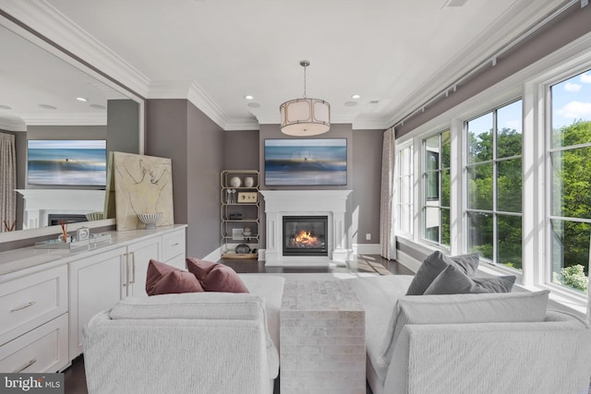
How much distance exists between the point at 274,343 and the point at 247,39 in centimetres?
265

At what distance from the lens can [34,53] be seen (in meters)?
2.16

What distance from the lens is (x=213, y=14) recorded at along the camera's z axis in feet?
7.34

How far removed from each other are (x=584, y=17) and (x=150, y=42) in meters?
3.53

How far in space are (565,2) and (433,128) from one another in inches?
79.3

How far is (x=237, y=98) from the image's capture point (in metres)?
4.15

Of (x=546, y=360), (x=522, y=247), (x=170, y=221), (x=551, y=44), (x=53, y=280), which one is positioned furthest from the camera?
(x=170, y=221)

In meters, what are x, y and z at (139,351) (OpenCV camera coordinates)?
(-0.61, 0.61, 1.03)

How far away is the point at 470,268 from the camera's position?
163cm

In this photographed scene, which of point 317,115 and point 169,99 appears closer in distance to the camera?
point 317,115

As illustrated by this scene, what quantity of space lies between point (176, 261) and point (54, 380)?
1.68 metres

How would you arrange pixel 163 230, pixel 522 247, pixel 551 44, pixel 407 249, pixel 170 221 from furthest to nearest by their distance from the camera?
pixel 407 249 > pixel 170 221 > pixel 163 230 > pixel 522 247 > pixel 551 44

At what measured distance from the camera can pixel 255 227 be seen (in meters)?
5.44

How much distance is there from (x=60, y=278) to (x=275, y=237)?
3.40 m

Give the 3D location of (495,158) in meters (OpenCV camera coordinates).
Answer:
(2.10, -0.41, 2.76)

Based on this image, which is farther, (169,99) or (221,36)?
(169,99)

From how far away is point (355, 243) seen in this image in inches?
212

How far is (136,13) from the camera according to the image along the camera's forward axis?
7.31 ft

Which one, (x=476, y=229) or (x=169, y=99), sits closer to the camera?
(x=476, y=229)

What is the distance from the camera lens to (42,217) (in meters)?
2.22

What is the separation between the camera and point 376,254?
17.5 ft

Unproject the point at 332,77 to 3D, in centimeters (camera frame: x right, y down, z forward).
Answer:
(49, -156, 345)

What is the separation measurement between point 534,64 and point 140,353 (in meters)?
3.21
